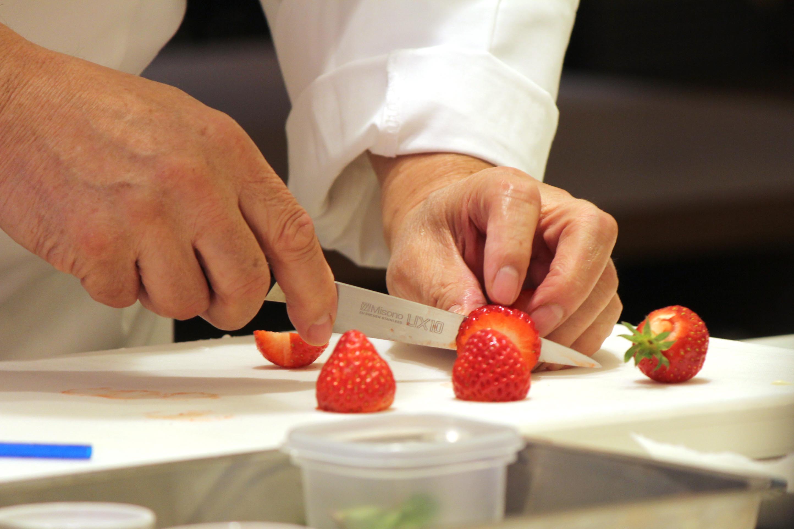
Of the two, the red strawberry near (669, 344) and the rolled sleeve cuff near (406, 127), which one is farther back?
rolled sleeve cuff
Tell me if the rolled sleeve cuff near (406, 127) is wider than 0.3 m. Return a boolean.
false
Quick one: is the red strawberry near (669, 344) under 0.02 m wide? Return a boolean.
false
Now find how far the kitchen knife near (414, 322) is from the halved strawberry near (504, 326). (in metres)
0.041
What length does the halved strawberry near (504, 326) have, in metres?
0.034
